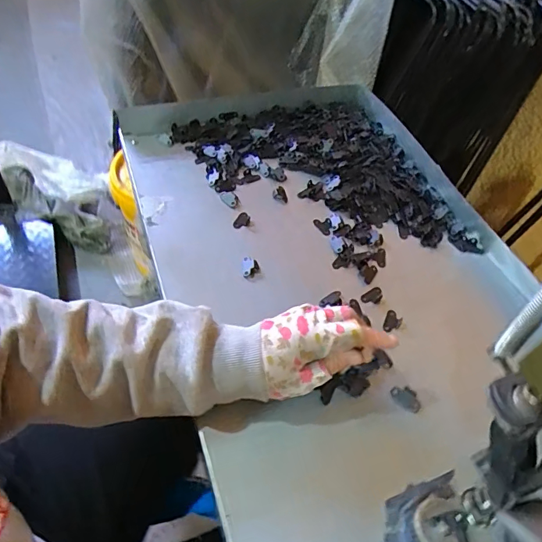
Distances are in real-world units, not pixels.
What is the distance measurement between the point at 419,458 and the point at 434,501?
40mm

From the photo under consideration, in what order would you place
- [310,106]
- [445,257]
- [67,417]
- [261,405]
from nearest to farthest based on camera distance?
1. [67,417]
2. [261,405]
3. [445,257]
4. [310,106]

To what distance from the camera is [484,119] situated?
1.10 meters

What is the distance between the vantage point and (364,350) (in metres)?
0.40

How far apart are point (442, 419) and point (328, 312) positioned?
0.502 feet

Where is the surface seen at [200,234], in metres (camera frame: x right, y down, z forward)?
(-0.085, -0.044, 0.547)

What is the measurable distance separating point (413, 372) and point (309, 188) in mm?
280

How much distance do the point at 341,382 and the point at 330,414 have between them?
3.2 cm

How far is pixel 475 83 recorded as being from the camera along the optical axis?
1024mm

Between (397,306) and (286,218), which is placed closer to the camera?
(397,306)

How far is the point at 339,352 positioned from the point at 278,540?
0.15 metres

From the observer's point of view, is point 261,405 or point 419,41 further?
point 419,41

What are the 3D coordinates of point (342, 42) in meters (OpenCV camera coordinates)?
(0.166, -0.529, 1.046)

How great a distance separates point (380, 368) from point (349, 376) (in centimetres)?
3.5

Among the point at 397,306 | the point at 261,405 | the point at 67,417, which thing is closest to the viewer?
the point at 67,417

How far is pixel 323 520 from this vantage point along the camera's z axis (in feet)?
1.19

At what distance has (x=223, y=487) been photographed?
373 millimetres

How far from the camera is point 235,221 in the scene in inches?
22.30

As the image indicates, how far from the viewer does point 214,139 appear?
65.2 cm

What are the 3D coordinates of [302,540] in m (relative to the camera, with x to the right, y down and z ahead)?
(0.024, 0.209, 0.353)

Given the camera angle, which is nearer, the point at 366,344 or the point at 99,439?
the point at 366,344

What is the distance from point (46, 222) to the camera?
1480 mm

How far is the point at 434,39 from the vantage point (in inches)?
39.66
